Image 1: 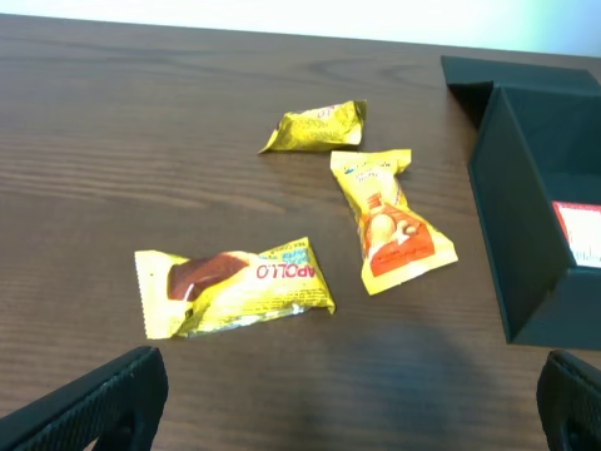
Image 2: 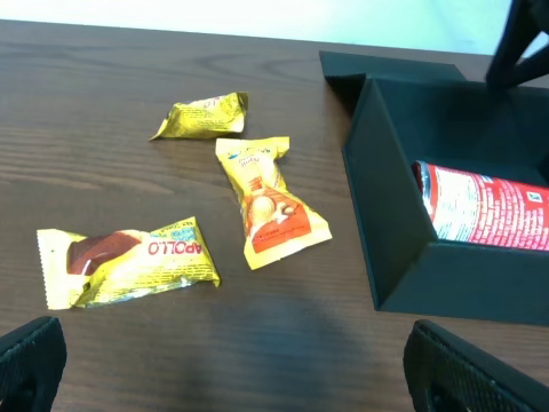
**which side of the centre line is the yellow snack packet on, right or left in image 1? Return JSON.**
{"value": "right"}

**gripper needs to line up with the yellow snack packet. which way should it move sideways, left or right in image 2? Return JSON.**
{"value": "left"}

